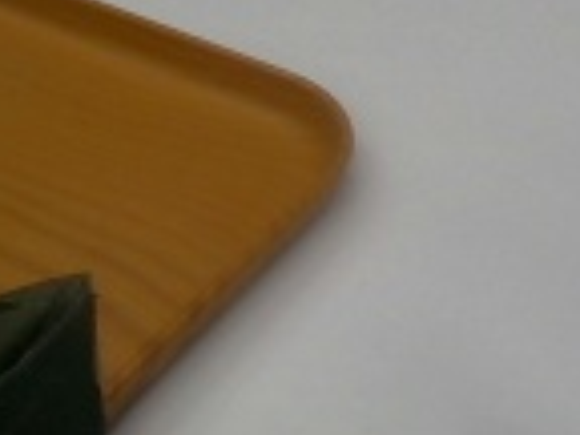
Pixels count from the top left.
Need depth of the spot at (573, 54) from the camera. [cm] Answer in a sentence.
The spot at (573, 54) sits 29.0 cm from the camera.

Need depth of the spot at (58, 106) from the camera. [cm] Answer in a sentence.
The spot at (58, 106) sits 25.7 cm from the camera.

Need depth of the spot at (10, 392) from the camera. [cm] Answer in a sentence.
The spot at (10, 392) sits 7.5 cm from the camera.

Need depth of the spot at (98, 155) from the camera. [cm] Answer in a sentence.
The spot at (98, 155) sits 24.1 cm from the camera.

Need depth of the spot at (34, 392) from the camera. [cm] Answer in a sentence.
The spot at (34, 392) sits 8.0 cm from the camera.

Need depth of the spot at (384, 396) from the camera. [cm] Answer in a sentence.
The spot at (384, 396) sits 18.3 cm from the camera.

